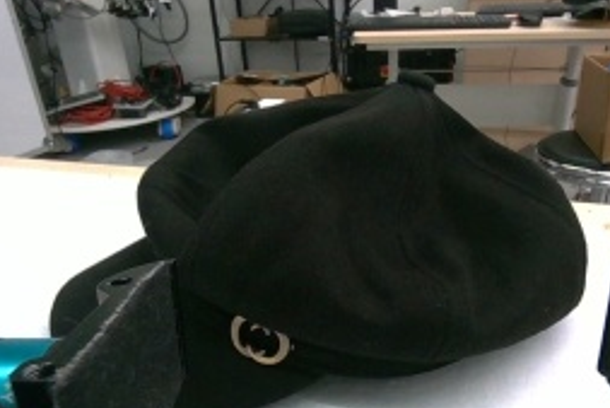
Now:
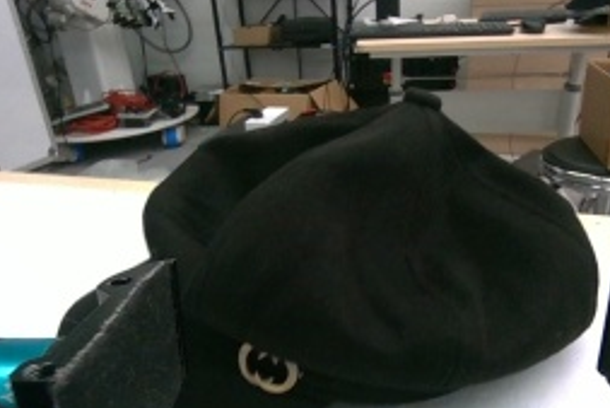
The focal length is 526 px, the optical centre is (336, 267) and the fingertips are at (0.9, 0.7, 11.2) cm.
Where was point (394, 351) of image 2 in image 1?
[384, 322]
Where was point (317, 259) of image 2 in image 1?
[308, 231]
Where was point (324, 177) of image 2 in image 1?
[316, 152]
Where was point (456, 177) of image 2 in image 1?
[448, 157]
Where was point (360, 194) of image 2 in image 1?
[352, 171]
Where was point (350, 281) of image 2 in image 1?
[342, 254]
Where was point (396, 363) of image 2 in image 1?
[386, 335]
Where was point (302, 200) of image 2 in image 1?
[295, 173]
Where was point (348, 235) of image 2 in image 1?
[339, 209]
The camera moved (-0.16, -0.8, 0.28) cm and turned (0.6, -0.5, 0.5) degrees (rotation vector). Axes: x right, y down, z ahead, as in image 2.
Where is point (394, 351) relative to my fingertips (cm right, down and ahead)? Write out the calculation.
Match in image 1: (384, 322)
Lens distortion: small
Corrected for the turn = (384, 322) rotated by (-0.6, 0.5, -0.5) degrees = (389, 327)
Disparity in y = 327 − 351 = -24 px
Pixels from centre = 327 − 267 = 60 px
Depth = (focal length × move down − pixels from centre × move ahead) ÷ disparity = (526 × (-0.8) − 60 × 0.28) ÷ (-24) = (-420.8 − 16.8) ÷ (-24) = -437.6 ÷ (-24) = 18.2 cm
Right of the camera = (x − centre x) × depth ÷ focal length = (394 − 336) × 18.2 ÷ 526 = 2.0 cm
Down from the camera = (y − centre y) × depth ÷ focal length = (351 − 267) × 18.2 ÷ 526 = 2.9 cm
From the fingertips = (right, down, depth) − fingertips = (2.0, 2.9, 18.2) − (0.9, 0.7, 11.2) = (1.1, 2.2, 7.0) cm
Is that point where the fingertips would close? no
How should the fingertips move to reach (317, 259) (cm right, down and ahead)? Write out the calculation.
Match in image 1: (308, 231)
Lens distortion: small
Corrected for the turn = (308, 231) rotated by (-0.6, 0.5, -0.5) degrees = (312, 237)
Disparity in y = 237 − 259 = -22 px
Pixels from centre = 237 − 267 = -30 px
Depth = (focal length × move down − pixels from centre × move ahead) ÷ disparity = (526 × (-0.8) − (-30) × 0.28) ÷ (-22) = (-420.8 − (-8.4)) ÷ (-22) = -412.4 ÷ (-22) = 18.7 cm
Right of the camera = (x − centre x) × depth ÷ focal length = (317 − 336) × 18.7 ÷ 526 = -0.7 cm
Down from the camera = (y − centre y) × depth ÷ focal length = (259 − 267) × 18.7 ÷ 526 = -0.3 cm
From the fingertips = (right, down, depth) − fingertips = (-0.7, -0.3, 18.7) − (0.9, 0.7, 11.2) = (-1.6, -1.0, 7.5) cm
Is that point where the fingertips would close? no
